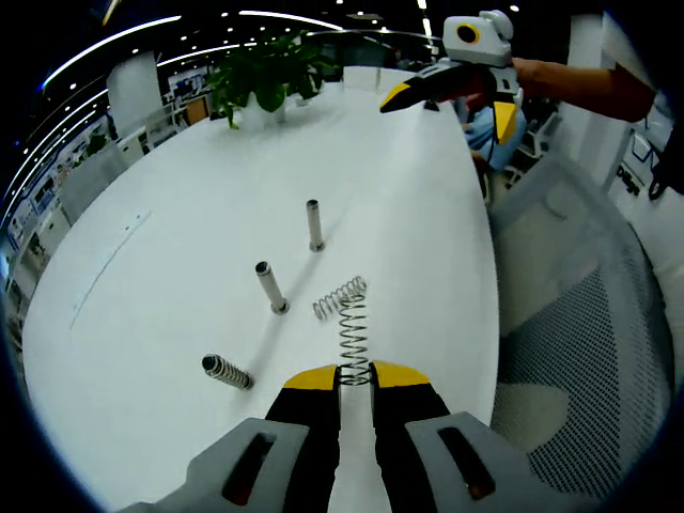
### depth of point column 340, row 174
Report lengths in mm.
359 mm.

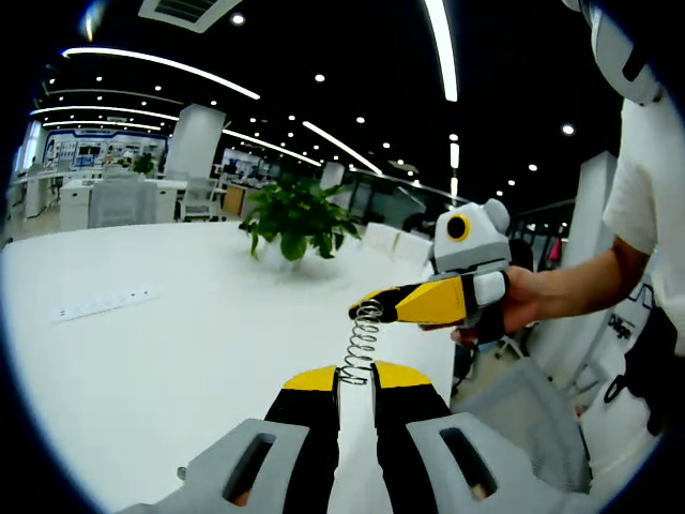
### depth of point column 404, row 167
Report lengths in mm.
5544 mm.

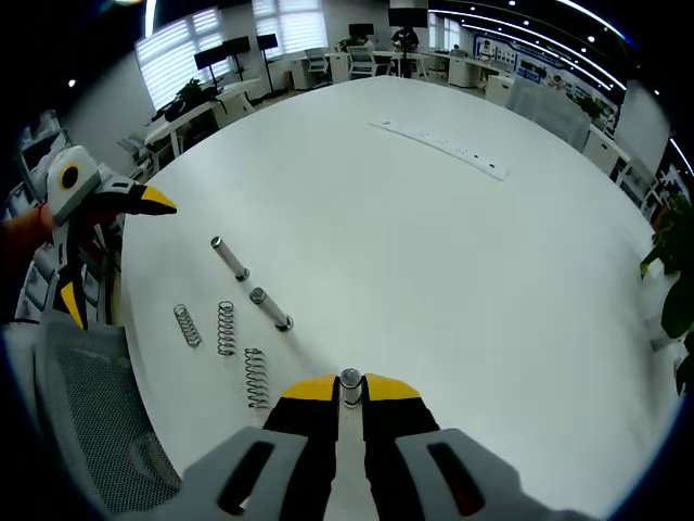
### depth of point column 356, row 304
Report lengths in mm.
204 mm.

